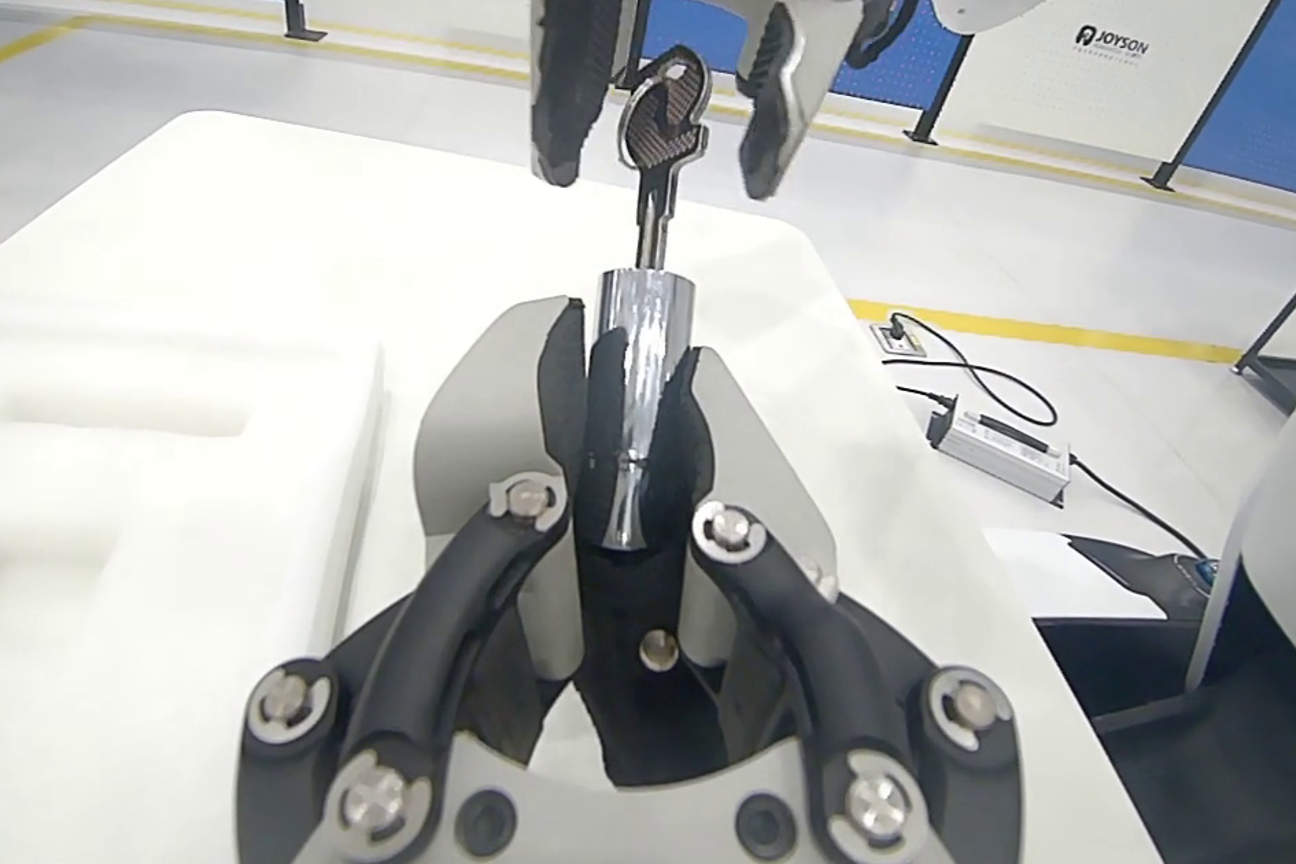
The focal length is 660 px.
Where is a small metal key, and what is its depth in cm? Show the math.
Location: (660, 122)
Edge pixels: (620, 154), (697, 158)
Size in pixels = √((697 − 620)² + (158 − 154)²) = 77 px
True size ≈ 1.7 cm
Depth = focal length × true size / size in pixels = 660 × 1.7 / 77 = 14.6 cm
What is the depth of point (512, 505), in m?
0.086
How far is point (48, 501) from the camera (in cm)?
23.1
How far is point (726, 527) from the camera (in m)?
0.089
